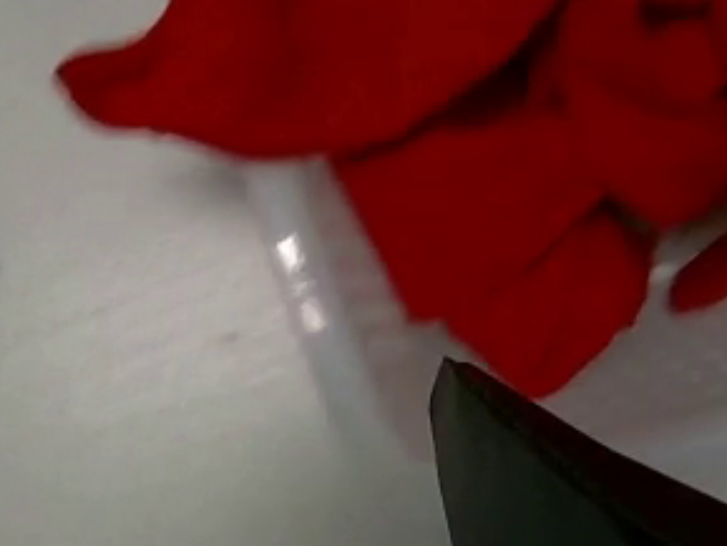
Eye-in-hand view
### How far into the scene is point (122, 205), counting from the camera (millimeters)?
370 millimeters

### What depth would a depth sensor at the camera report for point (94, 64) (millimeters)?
256 millimeters

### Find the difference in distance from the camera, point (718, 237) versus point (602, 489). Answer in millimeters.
240 millimeters

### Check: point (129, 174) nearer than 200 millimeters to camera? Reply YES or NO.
NO

